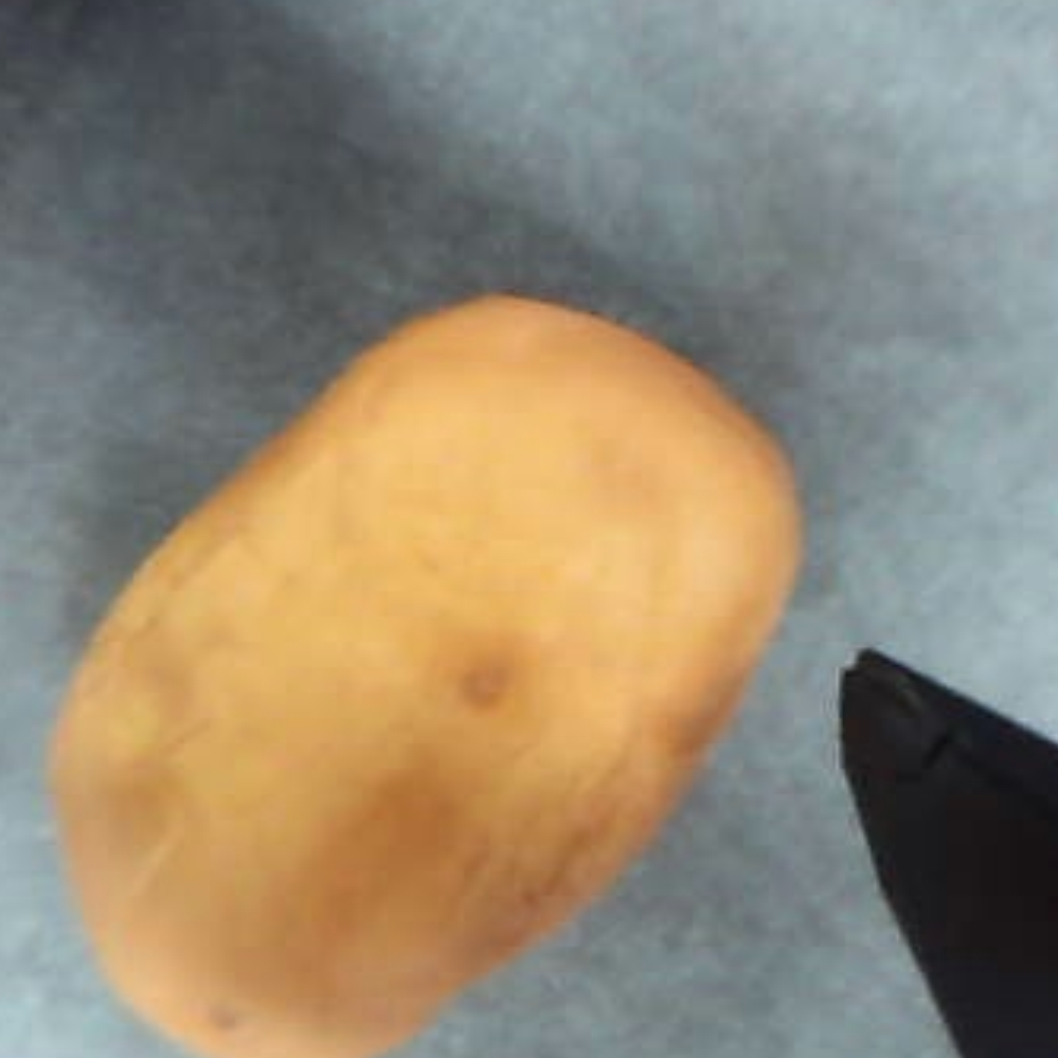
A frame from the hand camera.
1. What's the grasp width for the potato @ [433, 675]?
0.053 m
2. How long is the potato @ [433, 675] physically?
0.088 m
